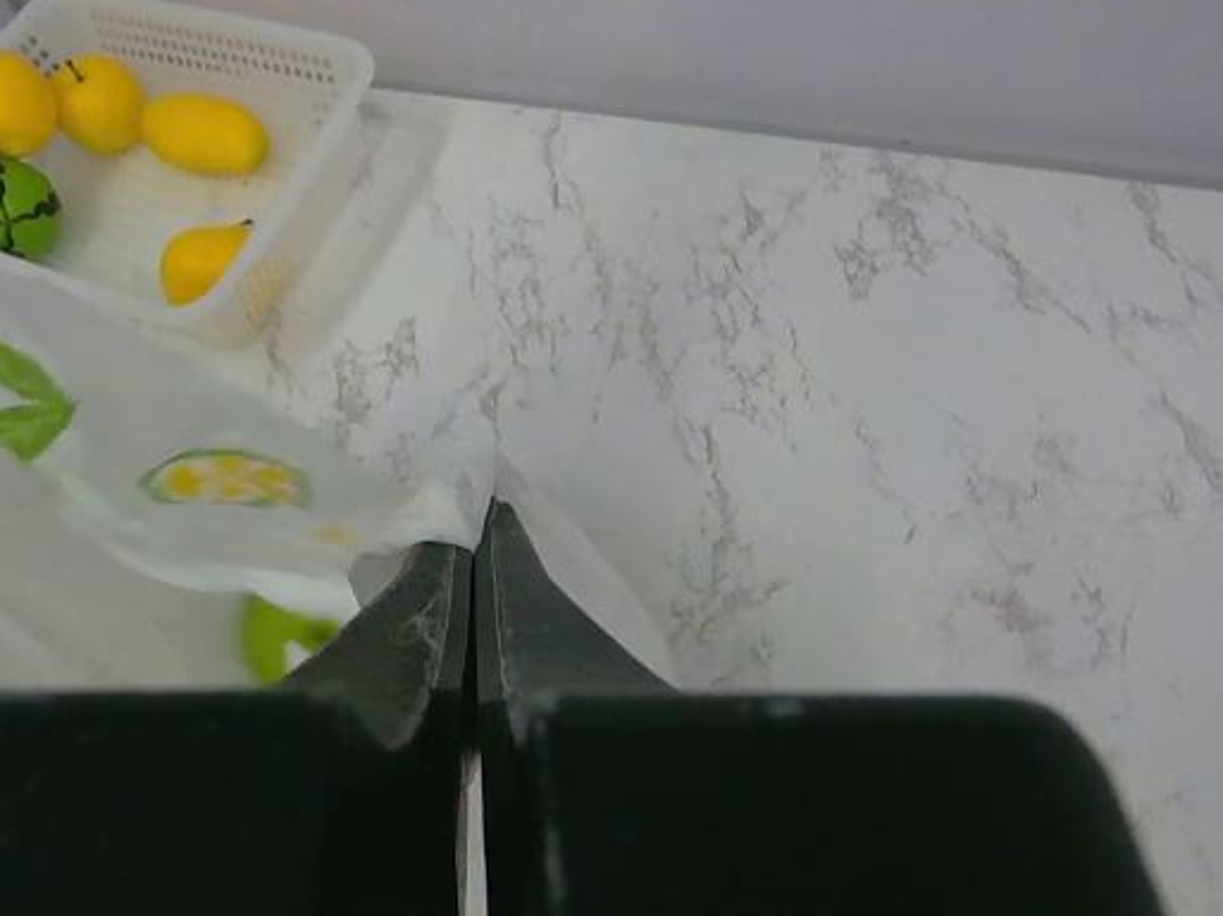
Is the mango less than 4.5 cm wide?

nope

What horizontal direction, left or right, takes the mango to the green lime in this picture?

left

